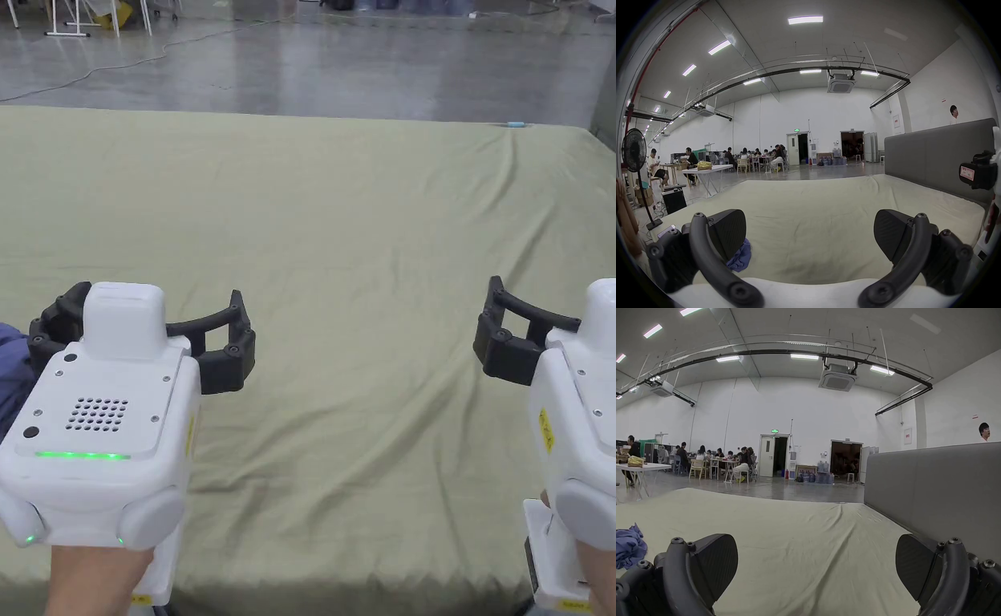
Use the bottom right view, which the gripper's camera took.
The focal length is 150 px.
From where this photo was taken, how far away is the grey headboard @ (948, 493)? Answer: 0.48 m
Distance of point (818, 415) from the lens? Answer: 7.39 m
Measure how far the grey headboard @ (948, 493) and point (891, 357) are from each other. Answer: 6.38 m
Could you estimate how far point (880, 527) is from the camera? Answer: 0.83 m
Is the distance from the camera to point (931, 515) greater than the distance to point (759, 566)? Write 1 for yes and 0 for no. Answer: 1
